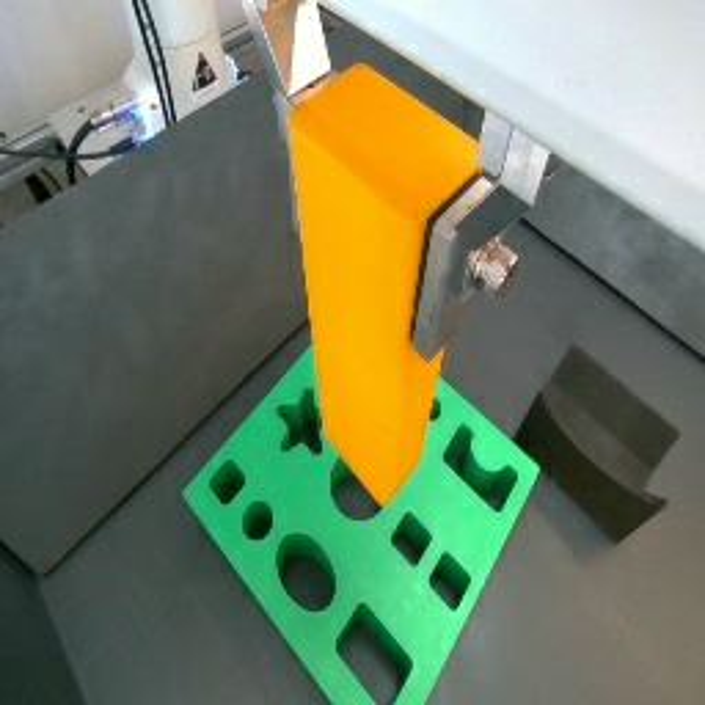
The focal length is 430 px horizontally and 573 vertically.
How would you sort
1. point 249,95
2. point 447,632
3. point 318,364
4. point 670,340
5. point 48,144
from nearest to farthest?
point 318,364 < point 447,632 < point 249,95 < point 670,340 < point 48,144

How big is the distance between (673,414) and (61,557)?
635 mm

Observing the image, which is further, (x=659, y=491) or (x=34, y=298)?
(x=659, y=491)

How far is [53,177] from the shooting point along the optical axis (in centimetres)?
70.8

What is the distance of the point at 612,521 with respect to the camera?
1.316ft

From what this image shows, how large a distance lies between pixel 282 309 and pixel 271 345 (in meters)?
0.034

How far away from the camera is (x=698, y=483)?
0.439 metres

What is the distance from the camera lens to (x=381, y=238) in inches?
4.90

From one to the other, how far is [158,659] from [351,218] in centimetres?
35.6

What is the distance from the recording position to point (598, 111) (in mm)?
64

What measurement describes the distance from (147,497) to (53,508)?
7.7cm

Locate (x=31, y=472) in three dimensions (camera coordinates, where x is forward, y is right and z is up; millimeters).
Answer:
(368, -269, -75)

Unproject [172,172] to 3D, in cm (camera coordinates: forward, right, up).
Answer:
(41.5, -16.7, 13.3)

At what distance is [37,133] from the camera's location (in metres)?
0.705

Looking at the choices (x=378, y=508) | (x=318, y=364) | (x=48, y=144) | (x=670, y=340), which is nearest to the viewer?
(x=318, y=364)

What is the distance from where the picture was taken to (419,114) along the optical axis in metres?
0.131

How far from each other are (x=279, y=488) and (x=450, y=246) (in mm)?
298

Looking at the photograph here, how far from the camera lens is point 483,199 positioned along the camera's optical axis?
0.109 m

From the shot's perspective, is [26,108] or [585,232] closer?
[585,232]

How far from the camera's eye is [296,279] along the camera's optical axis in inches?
20.13

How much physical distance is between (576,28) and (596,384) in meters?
0.470

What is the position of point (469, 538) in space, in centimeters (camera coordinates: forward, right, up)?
(36.0, 10.5, -11.5)

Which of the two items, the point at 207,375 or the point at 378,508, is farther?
the point at 207,375
